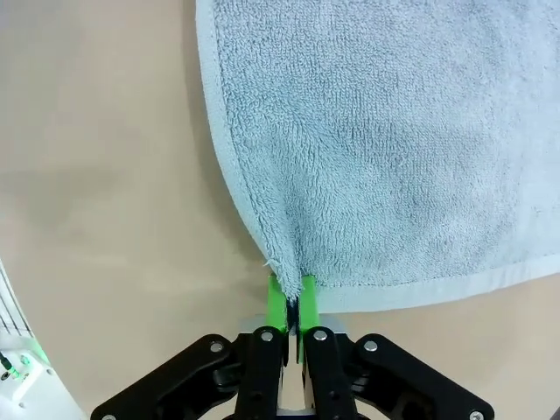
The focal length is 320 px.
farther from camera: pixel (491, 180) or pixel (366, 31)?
pixel (491, 180)
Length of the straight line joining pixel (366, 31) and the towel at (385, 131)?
about 4.4 cm
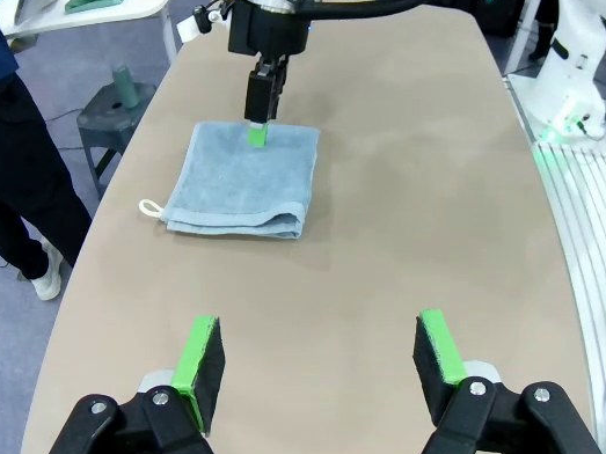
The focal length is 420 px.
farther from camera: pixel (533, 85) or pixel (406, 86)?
pixel (533, 85)
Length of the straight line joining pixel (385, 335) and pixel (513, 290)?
about 16.4 cm
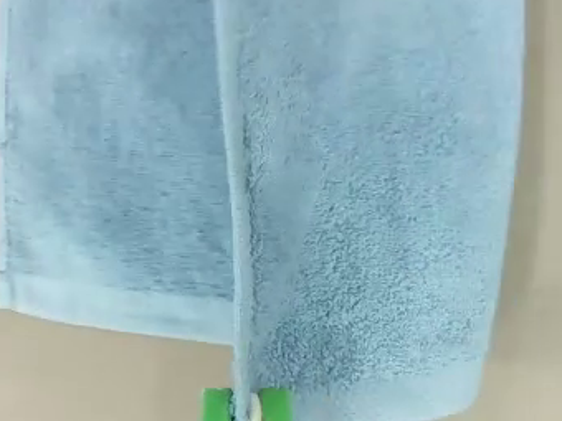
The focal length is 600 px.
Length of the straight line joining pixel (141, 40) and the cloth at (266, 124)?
about 6.7 cm
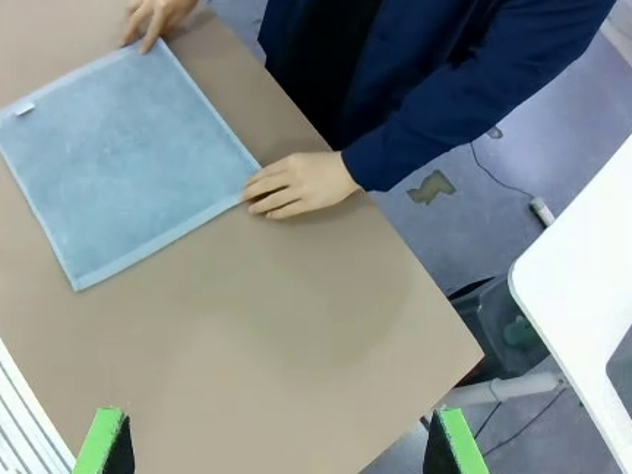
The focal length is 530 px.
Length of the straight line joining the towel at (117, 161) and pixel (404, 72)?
about 45.4 cm
